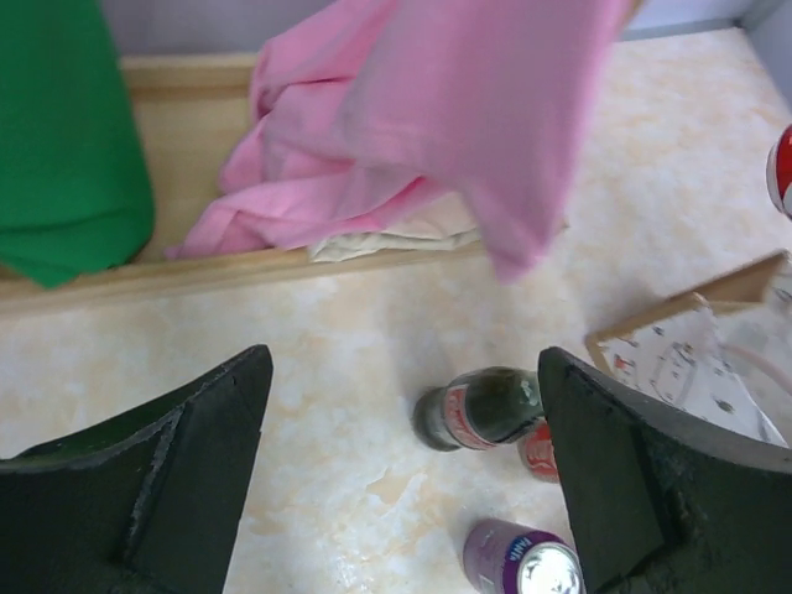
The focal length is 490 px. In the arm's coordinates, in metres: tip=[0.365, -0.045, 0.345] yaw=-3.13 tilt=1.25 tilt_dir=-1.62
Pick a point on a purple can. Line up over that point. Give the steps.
Purple can: pixel (510, 557)
Where the gripper would land: (348, 445)
Gap right in the picture ≈ 0.118 m
Gap up in the picture ≈ -0.085 m
Picture right, in the arm's axes = (cos(yaw), sin(yaw)) = (cos(-3.13), sin(-3.13)) = (-1.000, -0.012)
Picture up, in the arm's axes = (-sin(yaw), cos(yaw)) = (0.012, -1.000)
Move = gap right × picture right + gap up × picture up = 0.118 × (-1.000, -0.012) + (-0.085) × (0.012, -1.000) = (-0.119, 0.084) m
Goal = tip + move = (0.365, -0.045) + (-0.119, 0.084) = (0.246, 0.039) m
Length of the move = √((-0.119)² + 0.084²) = 0.146 m
Lined up already (within 0.02 m)? 0.146 ≥ 0.02, so no
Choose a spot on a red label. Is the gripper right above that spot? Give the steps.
Red label: pixel (454, 415)
Where the gripper would land: (348, 445)
Gap right in the picture ≈ 0.070 m
Gap up in the picture ≈ 0.013 m
Picture right, in the arm's axes = (cos(yaw), sin(yaw)) = (cos(-3.13), sin(-3.13)) = (-1.000, -0.012)
Picture up, in the arm's axes = (-sin(yaw), cos(yaw)) = (0.012, -1.000)
Move = gap right × picture right + gap up × picture up = 0.070 × (-1.000, -0.012) + 0.013 × (0.012, -1.000) = (-0.070, -0.014) m
Goal = tip + move = (0.365, -0.045) + (-0.070, -0.014) = (0.295, -0.059) m
Length of the move = √((-0.070)² + (-0.014)²) = 0.071 m
Lined up (within 0.02 m)? 0.071 ≥ 0.02, so no
